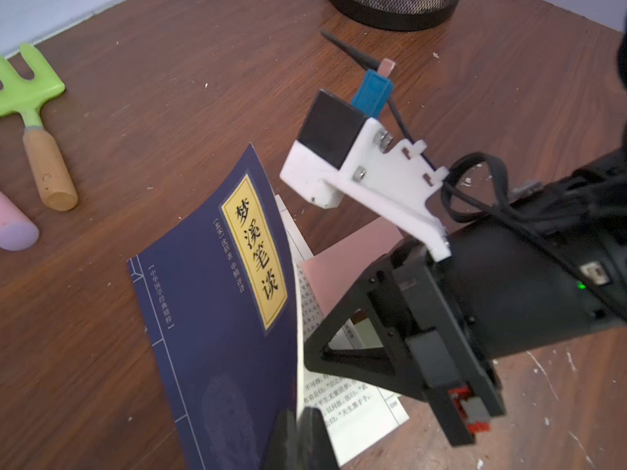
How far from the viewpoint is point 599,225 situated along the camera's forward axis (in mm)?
100

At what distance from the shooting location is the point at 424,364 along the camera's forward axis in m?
0.112

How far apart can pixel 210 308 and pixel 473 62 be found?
1.309 ft

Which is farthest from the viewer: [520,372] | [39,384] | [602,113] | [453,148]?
[602,113]

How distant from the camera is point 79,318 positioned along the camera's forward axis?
18.6cm

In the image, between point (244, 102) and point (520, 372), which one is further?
point (244, 102)

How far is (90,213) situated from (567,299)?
309mm

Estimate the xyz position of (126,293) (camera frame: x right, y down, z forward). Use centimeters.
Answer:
(-14.0, 4.1, 19.6)

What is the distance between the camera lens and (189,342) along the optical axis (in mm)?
180

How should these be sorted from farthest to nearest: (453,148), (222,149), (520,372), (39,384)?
(453,148) > (222,149) > (520,372) > (39,384)

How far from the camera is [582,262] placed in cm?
10.0

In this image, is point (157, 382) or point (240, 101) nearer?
point (157, 382)

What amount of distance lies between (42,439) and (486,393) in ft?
0.805

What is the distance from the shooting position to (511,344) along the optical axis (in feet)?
0.373

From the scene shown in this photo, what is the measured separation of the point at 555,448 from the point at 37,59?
529 mm

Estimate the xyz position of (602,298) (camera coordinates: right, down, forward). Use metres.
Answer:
(0.098, 0.020, 0.097)

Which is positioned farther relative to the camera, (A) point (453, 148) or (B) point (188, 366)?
(A) point (453, 148)

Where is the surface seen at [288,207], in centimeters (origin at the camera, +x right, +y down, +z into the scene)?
(-2.2, -2.1, 24.0)

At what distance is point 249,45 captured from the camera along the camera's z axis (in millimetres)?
344

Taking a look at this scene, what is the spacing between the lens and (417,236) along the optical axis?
0.407 feet

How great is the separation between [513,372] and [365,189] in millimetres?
173

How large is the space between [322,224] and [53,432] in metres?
0.223

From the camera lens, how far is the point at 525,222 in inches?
4.30
